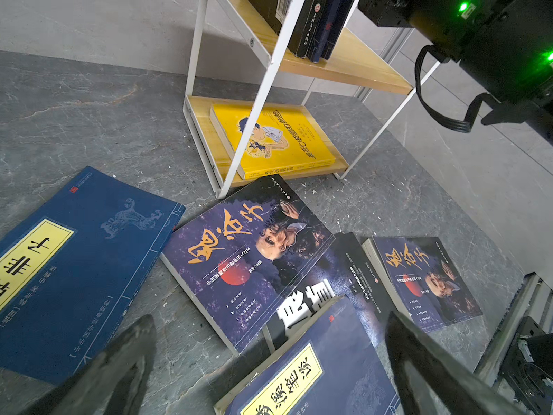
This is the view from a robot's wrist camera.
Right now, the yellow label seen at (15, 263) is 265mm from the gripper tips.
Between the yellow book seen at (284, 146) and the dark book seen at (238, 257), the end-of-arm tool is nearest to the dark book.
The distance between the lens and the navy book seen at (36, 304) is 204mm.
The lateral shift required before the jaws line up with the navy book seen at (36, 304) is 208mm left.
